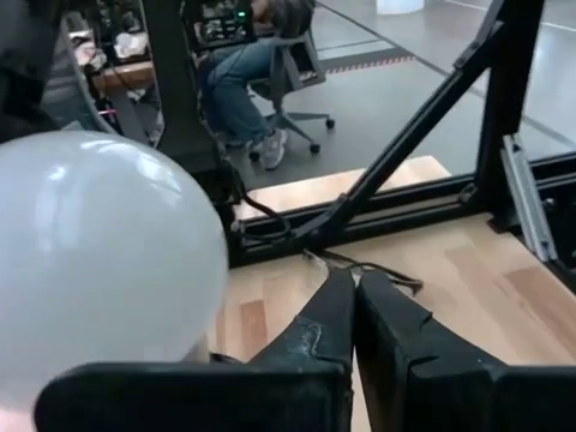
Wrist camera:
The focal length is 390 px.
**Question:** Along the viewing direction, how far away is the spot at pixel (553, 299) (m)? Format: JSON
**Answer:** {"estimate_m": 0.376}

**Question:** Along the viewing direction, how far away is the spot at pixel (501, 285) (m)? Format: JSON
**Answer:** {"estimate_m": 0.403}

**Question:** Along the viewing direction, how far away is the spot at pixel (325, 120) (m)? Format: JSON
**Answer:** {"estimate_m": 2.827}

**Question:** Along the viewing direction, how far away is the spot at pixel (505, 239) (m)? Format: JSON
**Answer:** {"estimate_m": 0.459}

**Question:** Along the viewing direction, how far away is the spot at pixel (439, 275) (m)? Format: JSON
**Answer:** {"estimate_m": 0.429}

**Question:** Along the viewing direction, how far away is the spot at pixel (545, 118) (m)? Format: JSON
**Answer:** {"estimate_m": 2.371}

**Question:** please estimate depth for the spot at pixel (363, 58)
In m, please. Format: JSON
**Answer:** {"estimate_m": 3.716}

